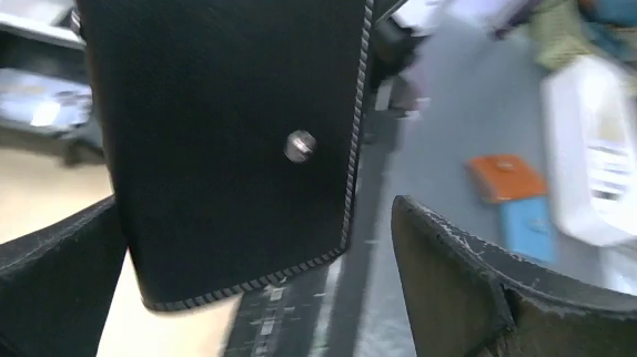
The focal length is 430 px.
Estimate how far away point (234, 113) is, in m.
0.104
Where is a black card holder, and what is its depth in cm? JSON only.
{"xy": [229, 59], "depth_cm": 9.8}
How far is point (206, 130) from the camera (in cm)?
10.3
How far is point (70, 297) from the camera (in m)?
0.103
